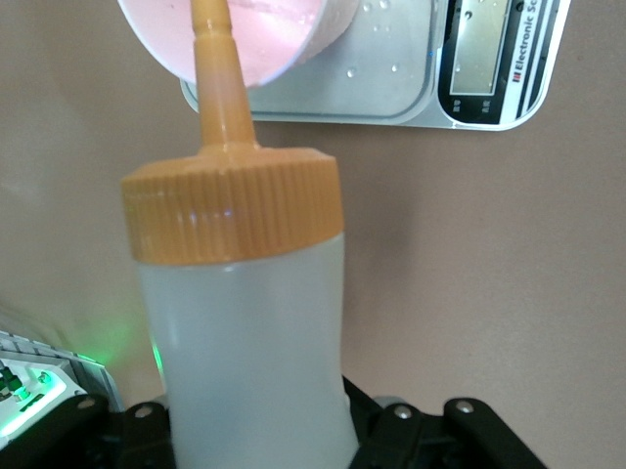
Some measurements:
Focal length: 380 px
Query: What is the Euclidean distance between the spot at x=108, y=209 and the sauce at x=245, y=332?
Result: 0.319 m
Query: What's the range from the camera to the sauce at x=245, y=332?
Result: 0.082 m
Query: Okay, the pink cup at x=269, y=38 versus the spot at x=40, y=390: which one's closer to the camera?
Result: the pink cup at x=269, y=38
